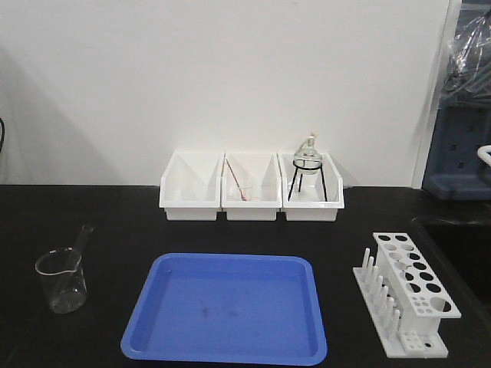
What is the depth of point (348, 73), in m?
1.05
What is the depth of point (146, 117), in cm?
109.5
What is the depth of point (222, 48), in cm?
102.0
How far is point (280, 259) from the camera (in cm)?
80.7
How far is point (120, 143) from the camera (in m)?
1.13
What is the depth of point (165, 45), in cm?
102.1
